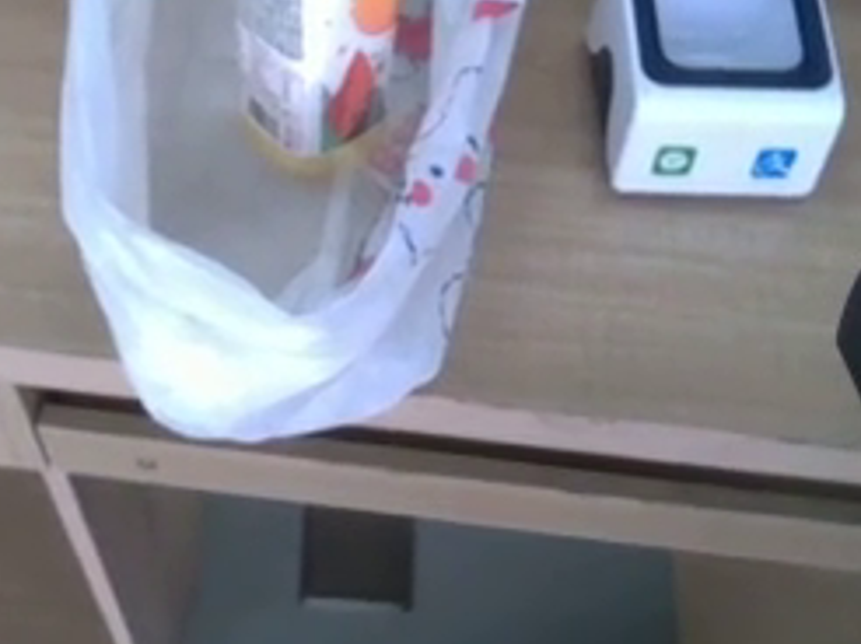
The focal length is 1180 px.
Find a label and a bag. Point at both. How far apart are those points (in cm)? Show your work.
Label: at (313, 12), depth: about 45.4 cm
Bag: at (337, 313), depth: about 40.7 cm
Gap across the image: about 12.0 cm
Depth gap = 45.4 - 40.7 = 4.7 cm
Straight-line distance = sqrt(gap across the image^2 + depth gap^2) = sqrt(12.0^2 + 4.7^2) = 12.9 cm
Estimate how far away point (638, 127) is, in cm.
49.5
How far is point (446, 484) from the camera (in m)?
0.559
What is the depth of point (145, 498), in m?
0.883
